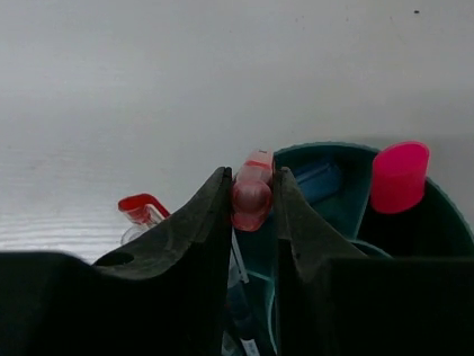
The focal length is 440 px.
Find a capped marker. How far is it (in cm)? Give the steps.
Pixel: (399, 176)
Endpoints: (372, 176), (426, 179)
Apparent size = sqrt((426 - 372)^2 + (179 - 176)^2) = 54 px
True size ≈ 2.5 cm
Distance from the camera = focal length * true size / apparent size = 440 * 2.5 / 54 = 20.4 cm
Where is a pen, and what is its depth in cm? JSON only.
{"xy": [253, 198], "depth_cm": 13.4}
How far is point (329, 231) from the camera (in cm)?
9.2
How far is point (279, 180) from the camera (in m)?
0.13
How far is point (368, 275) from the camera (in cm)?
3.3
